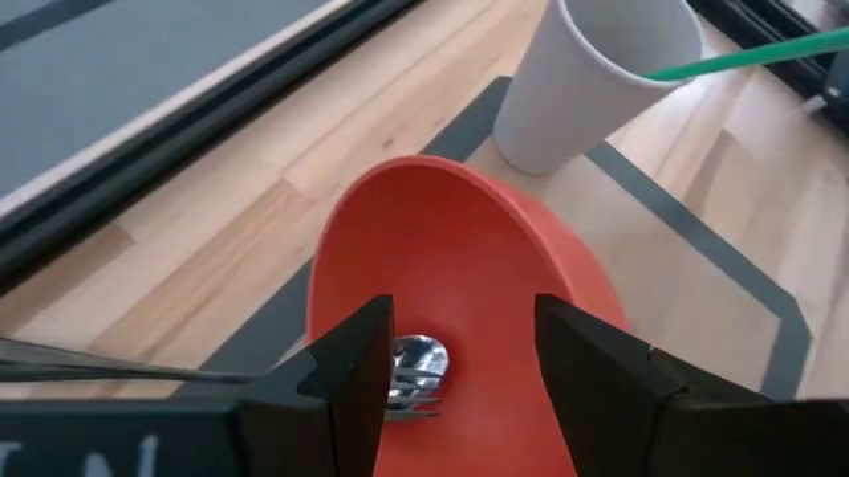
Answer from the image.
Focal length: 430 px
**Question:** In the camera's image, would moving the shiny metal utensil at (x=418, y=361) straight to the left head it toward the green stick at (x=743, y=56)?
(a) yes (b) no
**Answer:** (b)

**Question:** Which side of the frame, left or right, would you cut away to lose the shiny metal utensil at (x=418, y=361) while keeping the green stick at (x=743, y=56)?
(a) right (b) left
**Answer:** (b)

